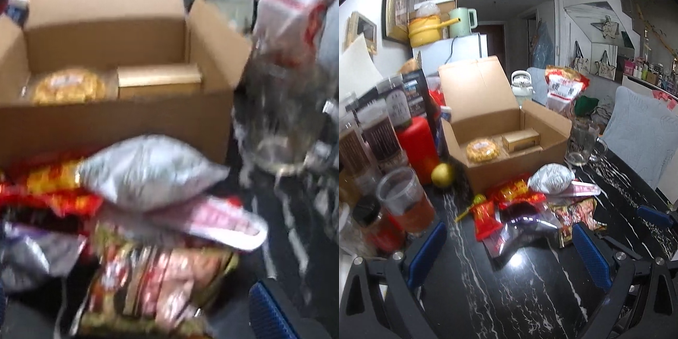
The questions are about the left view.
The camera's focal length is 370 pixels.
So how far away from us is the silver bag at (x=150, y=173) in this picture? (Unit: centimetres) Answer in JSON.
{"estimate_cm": 25.2}
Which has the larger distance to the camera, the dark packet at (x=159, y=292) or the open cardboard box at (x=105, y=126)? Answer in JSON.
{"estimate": "open cardboard box"}
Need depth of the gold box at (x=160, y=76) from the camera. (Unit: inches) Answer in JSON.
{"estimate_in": 16.7}
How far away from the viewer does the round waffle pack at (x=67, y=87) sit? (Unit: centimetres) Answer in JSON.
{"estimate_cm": 43.9}
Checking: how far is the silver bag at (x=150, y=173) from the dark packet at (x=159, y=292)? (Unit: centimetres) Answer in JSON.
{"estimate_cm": 8.2}
